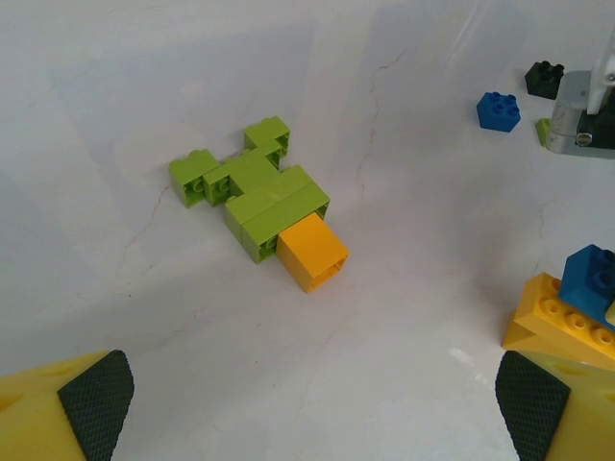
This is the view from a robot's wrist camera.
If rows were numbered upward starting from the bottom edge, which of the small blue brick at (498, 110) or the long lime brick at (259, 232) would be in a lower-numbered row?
the long lime brick
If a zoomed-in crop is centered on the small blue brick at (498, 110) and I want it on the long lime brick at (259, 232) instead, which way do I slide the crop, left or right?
left
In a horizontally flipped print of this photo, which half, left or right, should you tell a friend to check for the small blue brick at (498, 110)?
left
